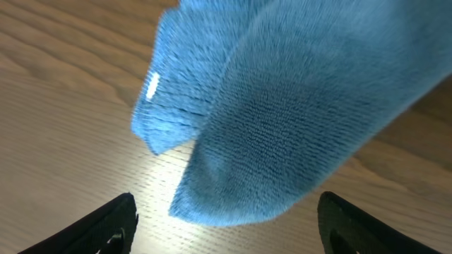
How far forward must the end effector still travel before its fingertips draw level with the sky-blue cloth at column 292, row 74? Report lengths in cm.
6.0 centimeters
Check whether the end effector's approach axis comes within 3 centimeters of the sky-blue cloth at column 292, row 74. Answer yes or no.
no
